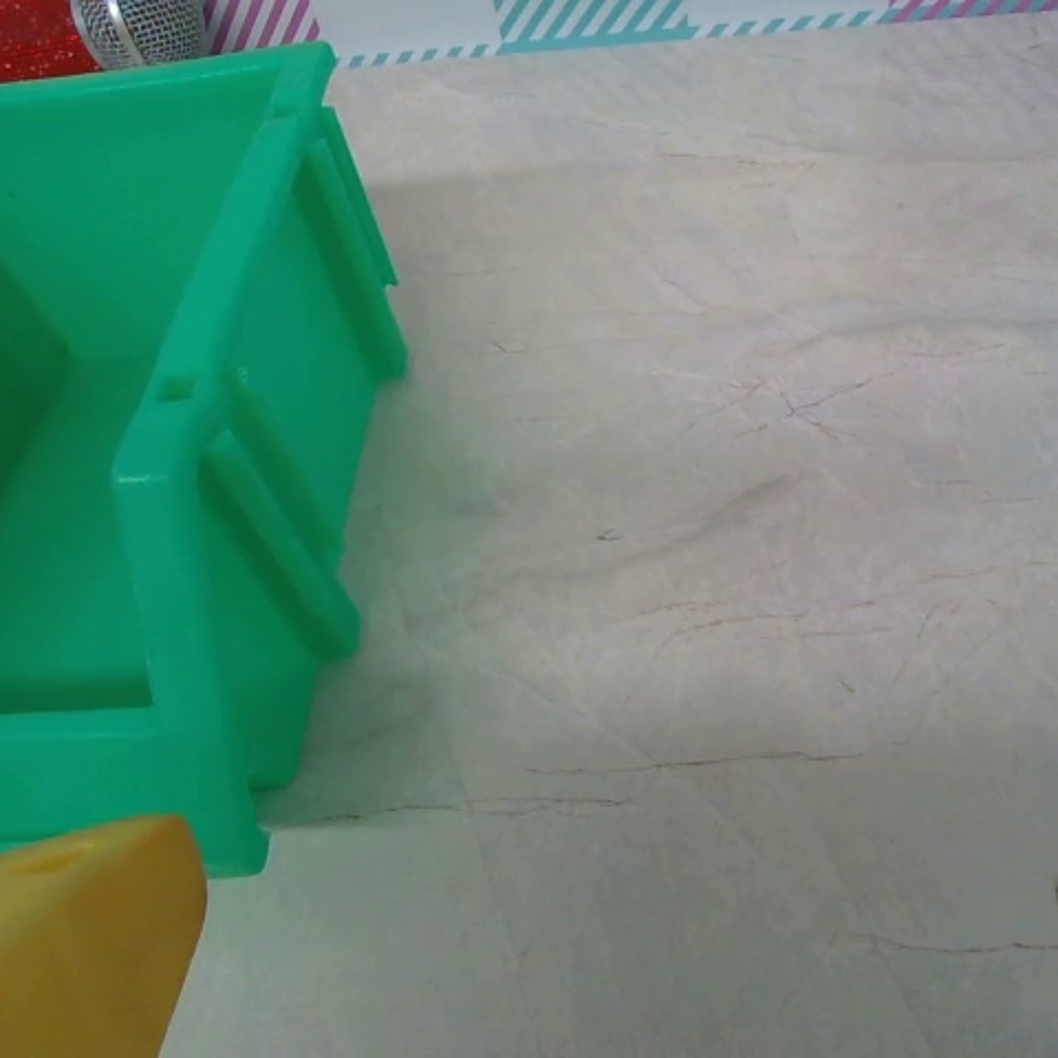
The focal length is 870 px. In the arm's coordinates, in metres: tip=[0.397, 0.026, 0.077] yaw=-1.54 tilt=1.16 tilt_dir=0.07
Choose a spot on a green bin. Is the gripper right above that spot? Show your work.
Green bin: pixel (65, 417)
Going straight down, the gripper lands at: (670, 997)
Error right in the picture ≈ -0.166 m
Error up in the picture ≈ 0.153 m
Picture right, in the arm's axes = (cos(yaw), sin(yaw)) = (cos(-1.54), sin(-1.54)) = (0.031, -1.000)
Picture up, in the arm's axes = (-sin(yaw), cos(yaw)) = (1.000, 0.031)
Move = error right × picture right + error up × picture up = -0.166 × (0.031, -1.000) + 0.153 × (1.000, 0.031) = (0.148, 0.171) m
Goal = tip + move = (0.397, 0.026) + (0.148, 0.171) = (0.545, 0.197) m
Distance to move = √(0.148² + 0.171²) = 0.226 m
Lined up (within 0.02 m)? 0.226 ≥ 0.02, so no
